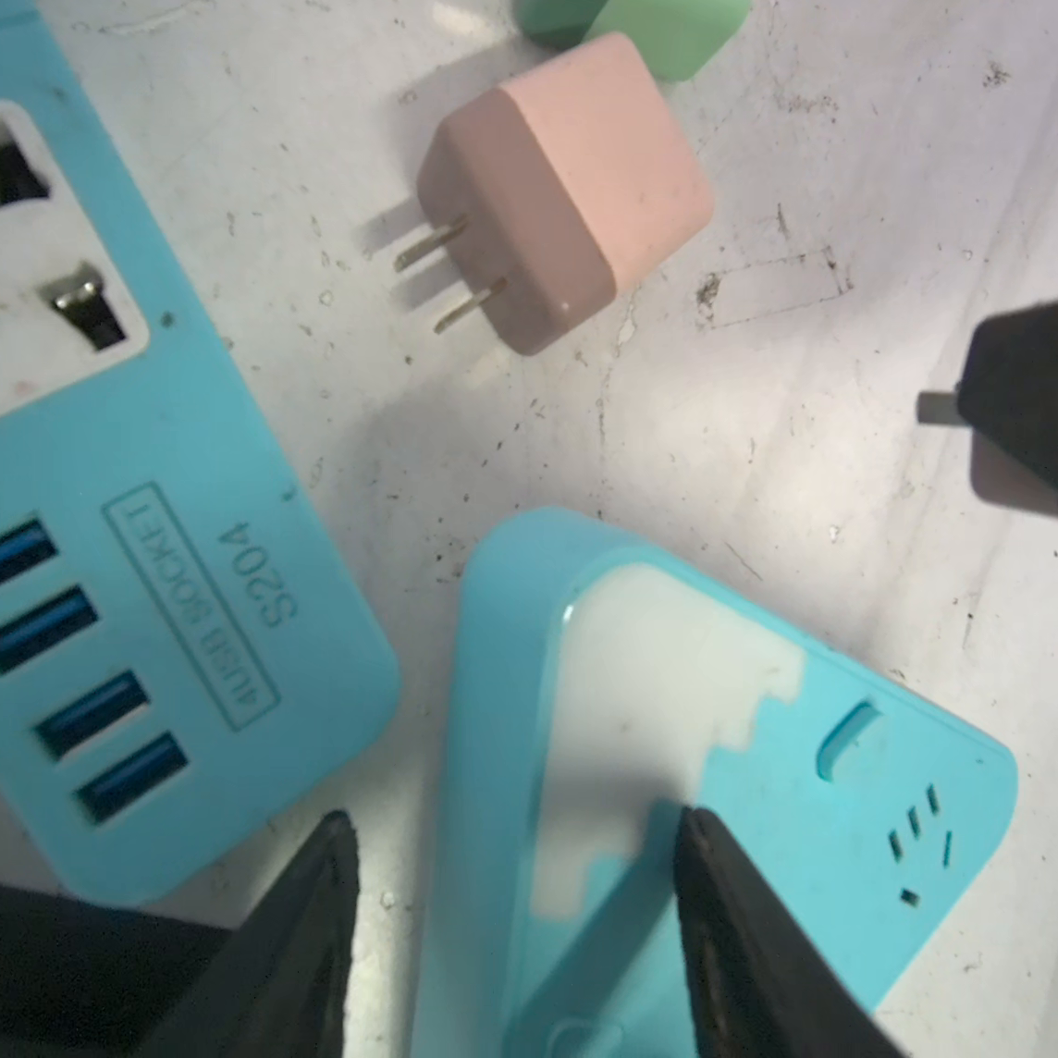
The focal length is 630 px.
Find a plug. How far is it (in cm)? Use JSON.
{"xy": [563, 181], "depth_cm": 11.2}
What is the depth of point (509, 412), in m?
0.14
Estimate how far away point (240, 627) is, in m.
0.09
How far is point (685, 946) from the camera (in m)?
0.09
